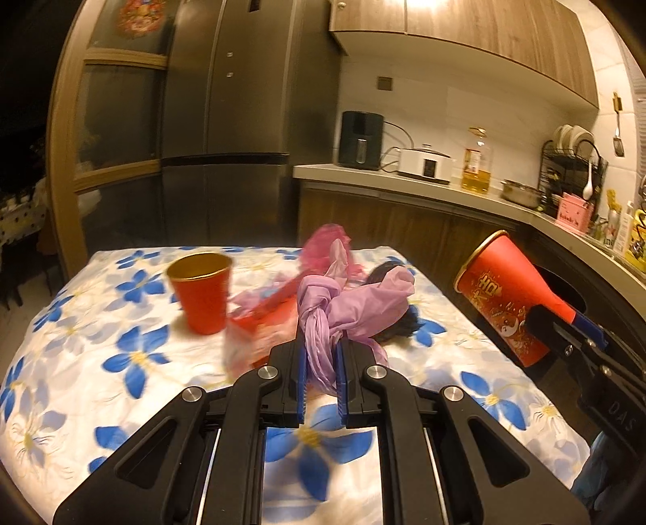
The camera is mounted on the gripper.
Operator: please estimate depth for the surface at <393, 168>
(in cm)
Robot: 124.1
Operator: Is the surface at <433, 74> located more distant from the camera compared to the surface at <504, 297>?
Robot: yes
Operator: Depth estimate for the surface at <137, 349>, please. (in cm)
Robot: 21.8
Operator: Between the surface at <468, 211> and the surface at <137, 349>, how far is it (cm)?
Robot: 101.3
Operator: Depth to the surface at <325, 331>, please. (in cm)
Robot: 9.6
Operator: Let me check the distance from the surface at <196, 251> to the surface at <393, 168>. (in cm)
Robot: 111.1
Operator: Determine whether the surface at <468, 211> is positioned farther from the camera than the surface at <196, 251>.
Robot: yes
